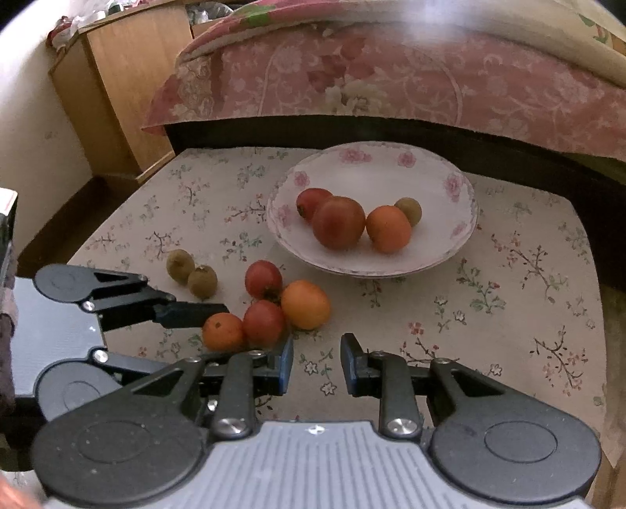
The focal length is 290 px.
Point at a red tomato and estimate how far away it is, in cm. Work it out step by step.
Pixel: (264, 318)
Edge pixels: (243, 324), (285, 324)
Apparent span = 285 - 243 = 42 px
Physical span ≈ 2.8 cm
Distance = focal length × physical span / apparent span = 290 × 2.8 / 42 = 19.3 cm
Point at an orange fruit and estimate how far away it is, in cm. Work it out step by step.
Pixel: (305, 304)
Edge pixels: (287, 286), (323, 323)
Apparent span = √((323 - 287)² + (323 - 286)²) = 52 px
Physical span ≈ 3.5 cm
Distance = focal length × physical span / apparent span = 290 × 3.5 / 52 = 19.5 cm
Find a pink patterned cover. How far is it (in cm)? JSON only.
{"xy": [466, 78], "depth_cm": 21.7}
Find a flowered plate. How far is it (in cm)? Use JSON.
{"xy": [375, 174], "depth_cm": 28.9}
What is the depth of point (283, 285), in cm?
23.2
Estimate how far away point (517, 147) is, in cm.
23.1
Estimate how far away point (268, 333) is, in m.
0.188
